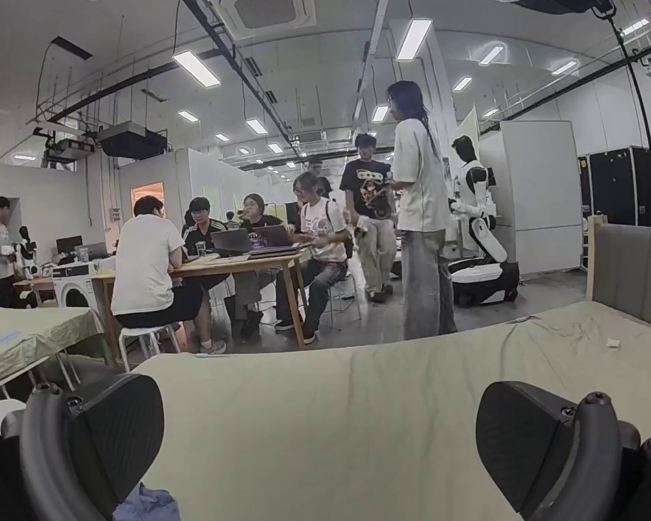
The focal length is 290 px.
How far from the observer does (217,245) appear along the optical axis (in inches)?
83.79

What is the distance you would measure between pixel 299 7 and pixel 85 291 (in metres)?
3.433

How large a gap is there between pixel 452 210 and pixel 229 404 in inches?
85.94

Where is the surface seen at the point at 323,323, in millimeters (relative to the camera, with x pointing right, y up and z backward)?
(-19, -569, -2559)

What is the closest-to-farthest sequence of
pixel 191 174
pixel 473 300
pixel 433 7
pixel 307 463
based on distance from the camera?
pixel 307 463 → pixel 473 300 → pixel 433 7 → pixel 191 174

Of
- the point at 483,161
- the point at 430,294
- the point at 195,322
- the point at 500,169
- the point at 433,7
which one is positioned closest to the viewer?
the point at 430,294

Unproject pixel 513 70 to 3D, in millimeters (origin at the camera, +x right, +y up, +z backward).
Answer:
(5086, 4969, -5546)

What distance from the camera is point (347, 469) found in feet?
1.601

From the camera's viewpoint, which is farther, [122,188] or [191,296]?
[122,188]

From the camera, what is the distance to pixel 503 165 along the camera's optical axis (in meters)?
2.750

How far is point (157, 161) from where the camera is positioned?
619.4 cm

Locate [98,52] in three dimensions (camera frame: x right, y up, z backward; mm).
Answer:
(-4313, 3873, -3360)

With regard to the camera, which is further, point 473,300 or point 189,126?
point 189,126

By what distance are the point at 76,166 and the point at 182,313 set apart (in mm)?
7090

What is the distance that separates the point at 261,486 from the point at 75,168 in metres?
8.406

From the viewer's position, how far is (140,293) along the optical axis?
1424mm

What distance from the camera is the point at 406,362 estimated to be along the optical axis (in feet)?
2.882

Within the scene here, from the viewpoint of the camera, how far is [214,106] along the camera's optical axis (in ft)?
22.288

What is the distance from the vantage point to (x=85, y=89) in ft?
13.819

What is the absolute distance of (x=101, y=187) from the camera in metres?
5.569

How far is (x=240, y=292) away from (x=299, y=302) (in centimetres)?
52.1

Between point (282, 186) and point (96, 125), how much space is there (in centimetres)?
546.2

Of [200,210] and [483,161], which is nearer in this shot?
[200,210]
